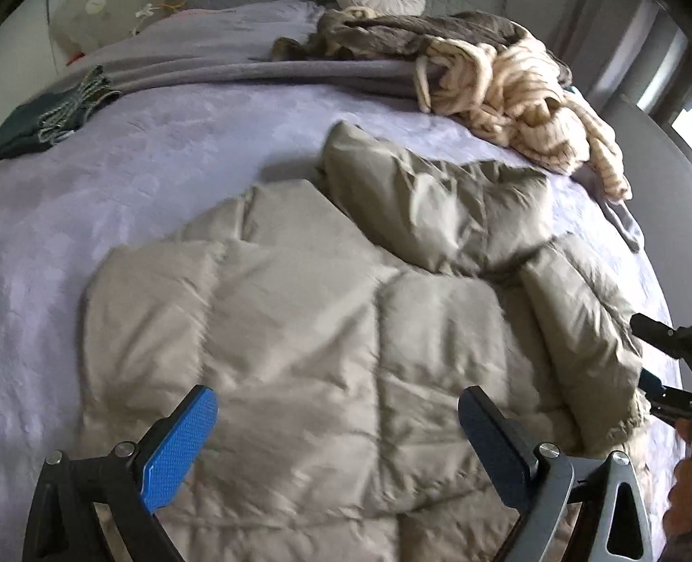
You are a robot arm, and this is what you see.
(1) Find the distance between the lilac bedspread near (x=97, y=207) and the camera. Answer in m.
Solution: about 0.209 m
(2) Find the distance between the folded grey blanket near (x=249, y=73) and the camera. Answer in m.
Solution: about 0.379 m
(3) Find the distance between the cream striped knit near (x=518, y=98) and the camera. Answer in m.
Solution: about 0.372 m
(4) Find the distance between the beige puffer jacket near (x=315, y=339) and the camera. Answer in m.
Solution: about 0.158 m
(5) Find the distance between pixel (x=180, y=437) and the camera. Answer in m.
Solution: about 0.070 m
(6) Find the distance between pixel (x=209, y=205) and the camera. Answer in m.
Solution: about 0.236 m
